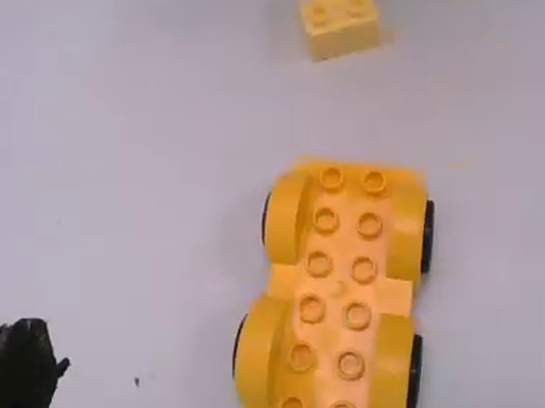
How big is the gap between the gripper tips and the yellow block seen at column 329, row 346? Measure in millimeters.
98 millimeters

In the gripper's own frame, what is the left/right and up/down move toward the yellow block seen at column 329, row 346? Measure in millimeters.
1 millimeter right and 69 millimeters down

